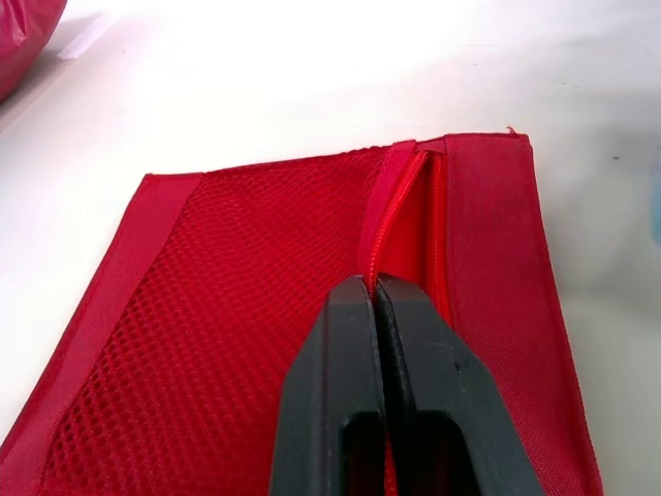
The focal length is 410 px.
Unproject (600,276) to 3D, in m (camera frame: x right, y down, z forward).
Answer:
(0.079, 0.007, 0.119)

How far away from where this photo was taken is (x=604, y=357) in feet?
0.34

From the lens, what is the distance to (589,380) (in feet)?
0.33

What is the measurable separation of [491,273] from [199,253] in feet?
0.34

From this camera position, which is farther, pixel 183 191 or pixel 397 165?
pixel 183 191

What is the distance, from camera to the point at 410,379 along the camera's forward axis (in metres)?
0.06

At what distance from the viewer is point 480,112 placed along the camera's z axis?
0.18m

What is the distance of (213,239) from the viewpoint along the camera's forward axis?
0.16 m

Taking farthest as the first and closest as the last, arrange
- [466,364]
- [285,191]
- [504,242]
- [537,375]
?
[285,191] → [504,242] → [537,375] → [466,364]

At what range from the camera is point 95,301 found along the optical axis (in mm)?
158

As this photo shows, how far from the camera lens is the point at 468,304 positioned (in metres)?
0.11

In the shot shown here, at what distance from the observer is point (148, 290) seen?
148mm

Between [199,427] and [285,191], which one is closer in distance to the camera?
[199,427]

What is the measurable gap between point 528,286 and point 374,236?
46 mm

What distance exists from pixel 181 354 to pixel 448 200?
0.10 meters

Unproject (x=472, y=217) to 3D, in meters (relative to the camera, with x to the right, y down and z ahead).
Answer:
(0.044, -0.011, 0.128)

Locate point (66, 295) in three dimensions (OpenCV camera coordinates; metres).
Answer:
(-0.112, 0.018, 0.168)

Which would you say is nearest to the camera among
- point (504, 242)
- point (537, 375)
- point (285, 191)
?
point (537, 375)

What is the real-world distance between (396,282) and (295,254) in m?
0.06

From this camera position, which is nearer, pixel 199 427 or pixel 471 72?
pixel 199 427

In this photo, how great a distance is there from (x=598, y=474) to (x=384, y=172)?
10.0 cm

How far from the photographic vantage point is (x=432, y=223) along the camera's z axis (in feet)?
0.41

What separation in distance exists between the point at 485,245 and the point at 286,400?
85 millimetres
